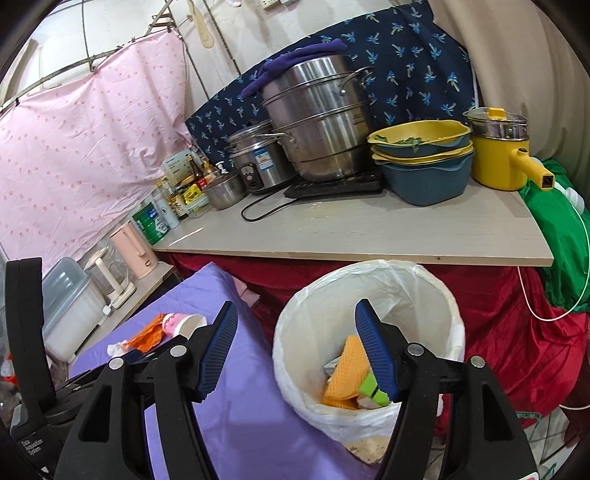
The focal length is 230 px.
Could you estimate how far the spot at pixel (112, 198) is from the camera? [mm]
roughly 851 mm
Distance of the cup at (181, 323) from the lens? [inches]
roughly 14.2 in
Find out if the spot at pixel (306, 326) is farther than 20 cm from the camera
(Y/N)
Y
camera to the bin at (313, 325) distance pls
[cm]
roughly 36.8 cm
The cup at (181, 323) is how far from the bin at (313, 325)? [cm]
roughly 23.8 cm
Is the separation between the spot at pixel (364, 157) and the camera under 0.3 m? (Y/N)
N
